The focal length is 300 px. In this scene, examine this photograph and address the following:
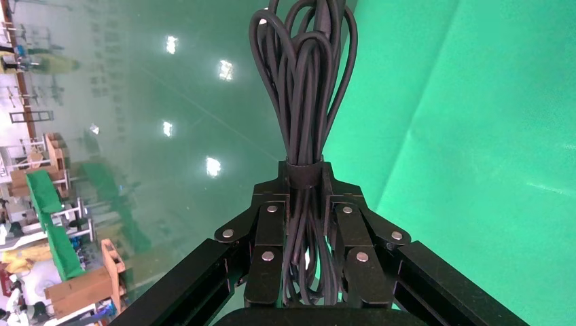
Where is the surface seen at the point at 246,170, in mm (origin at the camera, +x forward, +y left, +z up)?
(560, 79, -8)

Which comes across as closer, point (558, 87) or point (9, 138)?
point (558, 87)

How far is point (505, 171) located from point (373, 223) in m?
0.24

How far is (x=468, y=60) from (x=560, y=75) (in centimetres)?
7.0

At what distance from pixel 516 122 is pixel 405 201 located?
0.14 meters

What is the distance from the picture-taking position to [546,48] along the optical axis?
0.24 meters

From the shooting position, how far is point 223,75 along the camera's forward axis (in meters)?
0.54

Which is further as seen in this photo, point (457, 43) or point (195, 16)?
point (195, 16)

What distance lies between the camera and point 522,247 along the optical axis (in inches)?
11.38

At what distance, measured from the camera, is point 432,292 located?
8.8cm

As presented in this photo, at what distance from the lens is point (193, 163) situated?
2.285ft

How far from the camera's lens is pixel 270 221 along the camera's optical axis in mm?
114

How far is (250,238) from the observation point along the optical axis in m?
0.11

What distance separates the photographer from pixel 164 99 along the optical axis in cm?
72.0

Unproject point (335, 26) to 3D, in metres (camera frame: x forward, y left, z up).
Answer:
(0.132, -0.021, 0.063)

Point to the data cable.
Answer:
(303, 81)

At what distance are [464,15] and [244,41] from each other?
320 millimetres

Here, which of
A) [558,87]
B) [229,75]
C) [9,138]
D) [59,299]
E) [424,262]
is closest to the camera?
[424,262]
